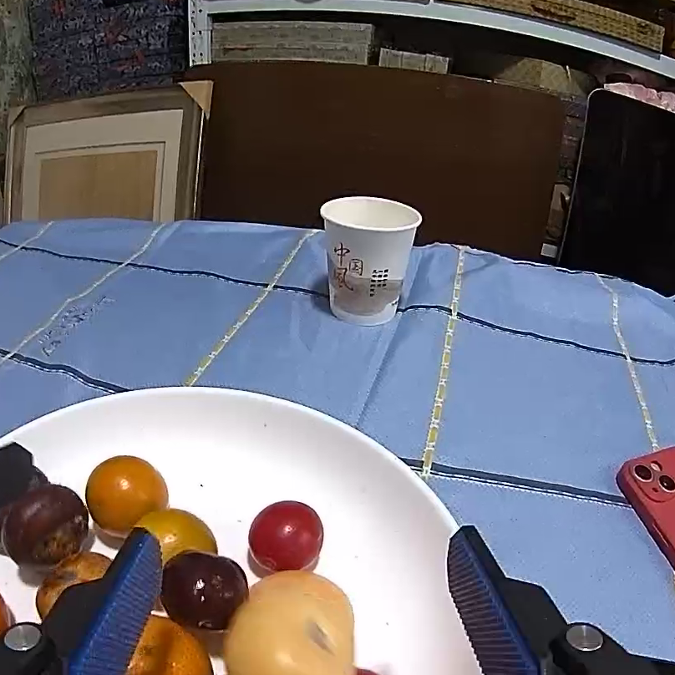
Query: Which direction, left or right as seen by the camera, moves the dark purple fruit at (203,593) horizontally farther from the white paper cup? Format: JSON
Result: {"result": "left"}
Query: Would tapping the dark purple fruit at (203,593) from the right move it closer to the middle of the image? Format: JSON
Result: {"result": "no"}
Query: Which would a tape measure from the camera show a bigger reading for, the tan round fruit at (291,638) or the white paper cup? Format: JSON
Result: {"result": "the white paper cup"}
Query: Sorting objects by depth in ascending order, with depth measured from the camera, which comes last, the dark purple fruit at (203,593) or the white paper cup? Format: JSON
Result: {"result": "the white paper cup"}
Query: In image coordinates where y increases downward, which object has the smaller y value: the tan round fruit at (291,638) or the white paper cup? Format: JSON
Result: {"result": "the white paper cup"}
